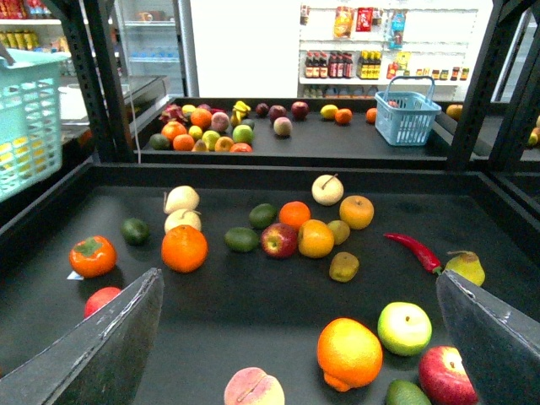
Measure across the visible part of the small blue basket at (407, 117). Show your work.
Real size ≈ 27.2 cm
Edges: (377, 111), (440, 111)
Apparent size = 440 − 377 = 63 px
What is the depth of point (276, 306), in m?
0.640
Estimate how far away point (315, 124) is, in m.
1.596
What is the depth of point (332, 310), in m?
0.633
